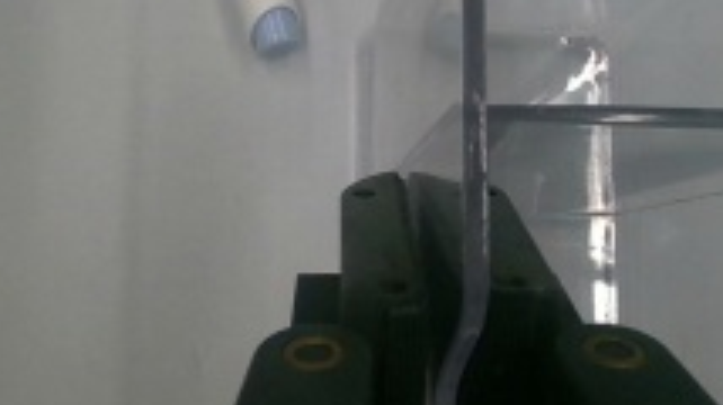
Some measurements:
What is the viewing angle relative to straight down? 11 degrees
